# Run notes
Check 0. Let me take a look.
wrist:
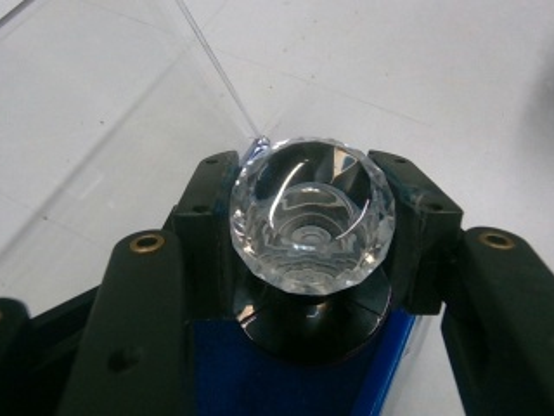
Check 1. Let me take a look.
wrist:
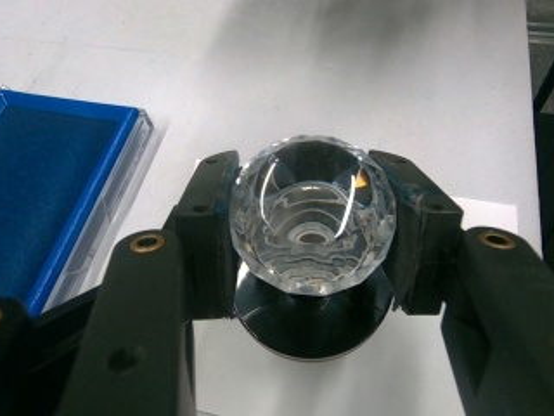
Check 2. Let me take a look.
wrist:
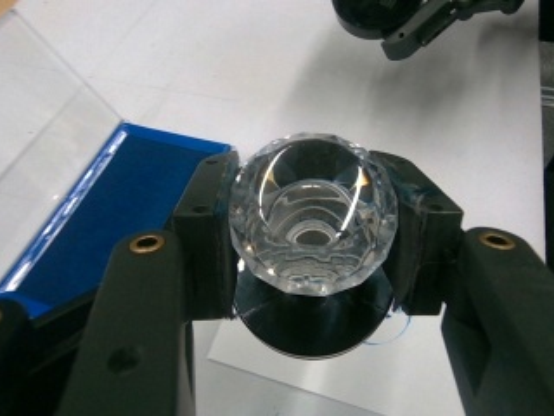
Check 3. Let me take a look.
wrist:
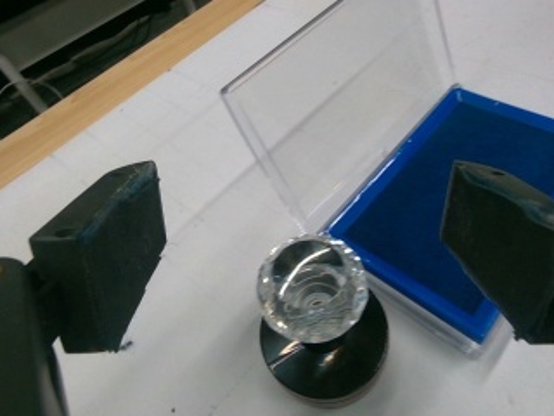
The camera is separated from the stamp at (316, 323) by 0.112 m.
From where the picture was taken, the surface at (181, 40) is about 0.388 m away.
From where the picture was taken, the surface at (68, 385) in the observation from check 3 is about 0.180 m away.
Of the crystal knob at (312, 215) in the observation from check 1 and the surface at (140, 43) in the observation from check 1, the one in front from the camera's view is the crystal knob at (312, 215) in the observation from check 1.
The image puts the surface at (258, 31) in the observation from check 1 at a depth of 0.224 m.
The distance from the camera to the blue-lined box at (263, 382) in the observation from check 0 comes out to 0.119 m.
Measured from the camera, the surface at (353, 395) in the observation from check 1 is 0.135 m away.
